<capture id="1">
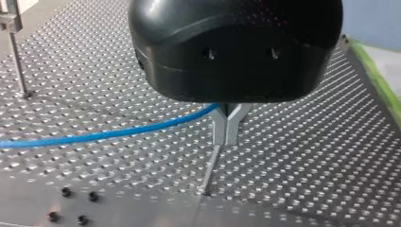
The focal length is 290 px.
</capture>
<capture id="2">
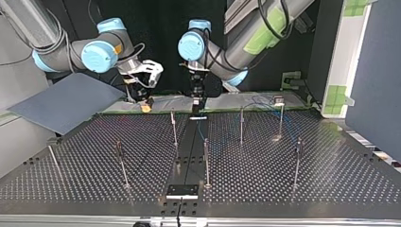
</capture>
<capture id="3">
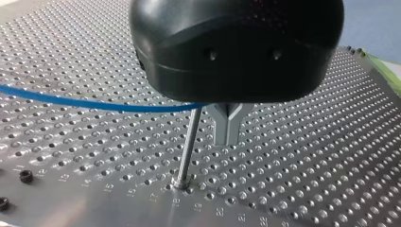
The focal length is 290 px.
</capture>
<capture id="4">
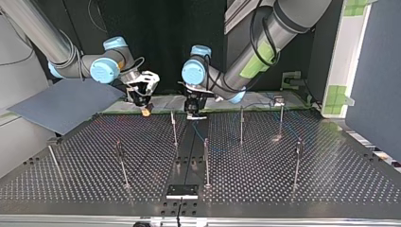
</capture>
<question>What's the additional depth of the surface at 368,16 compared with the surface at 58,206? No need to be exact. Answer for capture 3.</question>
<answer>60 cm</answer>
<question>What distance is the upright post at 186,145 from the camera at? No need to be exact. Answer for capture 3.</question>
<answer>25 cm</answer>
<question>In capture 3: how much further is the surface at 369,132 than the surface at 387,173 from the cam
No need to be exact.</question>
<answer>8 cm</answer>
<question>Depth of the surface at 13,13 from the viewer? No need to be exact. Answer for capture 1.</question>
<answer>35 cm</answer>
